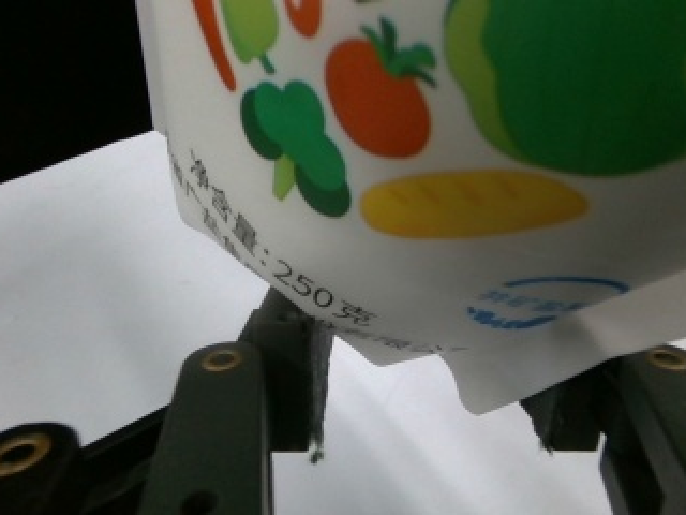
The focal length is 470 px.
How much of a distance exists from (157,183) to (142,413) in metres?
0.170

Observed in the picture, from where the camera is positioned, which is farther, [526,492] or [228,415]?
[526,492]

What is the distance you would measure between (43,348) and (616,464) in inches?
8.75

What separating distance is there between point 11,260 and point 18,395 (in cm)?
10.1

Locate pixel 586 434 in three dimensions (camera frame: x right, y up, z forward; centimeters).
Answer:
(4.0, -2.9, 7.4)

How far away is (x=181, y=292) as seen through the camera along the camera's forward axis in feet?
0.732

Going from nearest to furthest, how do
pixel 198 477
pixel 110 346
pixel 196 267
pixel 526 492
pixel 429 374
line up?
pixel 198 477, pixel 526 492, pixel 429 374, pixel 110 346, pixel 196 267

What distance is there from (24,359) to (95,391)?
0.044 m

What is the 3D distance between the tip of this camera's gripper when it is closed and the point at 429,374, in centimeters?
6.9

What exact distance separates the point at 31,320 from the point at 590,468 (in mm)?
238

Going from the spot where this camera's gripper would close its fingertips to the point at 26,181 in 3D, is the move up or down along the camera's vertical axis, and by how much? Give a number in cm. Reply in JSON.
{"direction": "up", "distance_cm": 5.8}

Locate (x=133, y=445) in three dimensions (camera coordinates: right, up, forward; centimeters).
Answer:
(-2.8, -2.5, 6.4)

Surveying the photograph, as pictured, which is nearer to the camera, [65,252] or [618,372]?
[618,372]

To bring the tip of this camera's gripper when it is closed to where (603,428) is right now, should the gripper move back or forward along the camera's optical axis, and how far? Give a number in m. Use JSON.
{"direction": "back", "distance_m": 0.041}

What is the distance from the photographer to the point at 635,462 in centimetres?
6.4

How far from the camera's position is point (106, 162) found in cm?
33.7

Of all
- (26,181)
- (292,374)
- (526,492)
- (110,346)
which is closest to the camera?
(292,374)

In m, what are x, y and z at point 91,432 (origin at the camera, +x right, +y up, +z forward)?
(-0.090, -0.063, 0.174)

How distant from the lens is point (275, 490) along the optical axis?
0.147 m

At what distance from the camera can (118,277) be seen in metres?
0.239

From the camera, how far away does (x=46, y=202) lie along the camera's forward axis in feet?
1.004

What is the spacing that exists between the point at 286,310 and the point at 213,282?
0.153 meters

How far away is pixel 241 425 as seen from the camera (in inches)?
2.28

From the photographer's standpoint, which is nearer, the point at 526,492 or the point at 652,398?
the point at 652,398

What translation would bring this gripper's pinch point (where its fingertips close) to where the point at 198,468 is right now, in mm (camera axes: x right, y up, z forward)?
(-33, -16, -60)

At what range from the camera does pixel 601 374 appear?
6.9cm

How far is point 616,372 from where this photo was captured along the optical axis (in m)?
0.066
